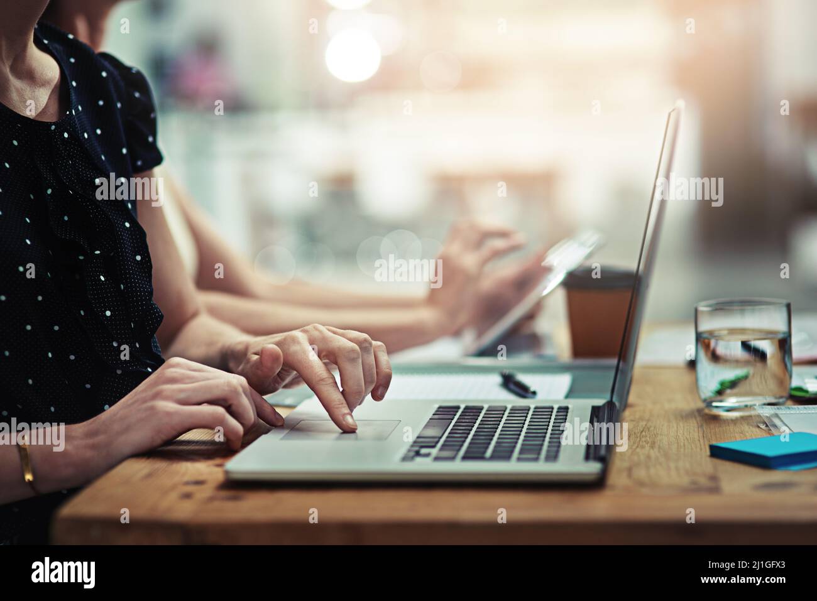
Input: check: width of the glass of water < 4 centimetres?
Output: no
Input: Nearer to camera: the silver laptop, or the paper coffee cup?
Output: the silver laptop
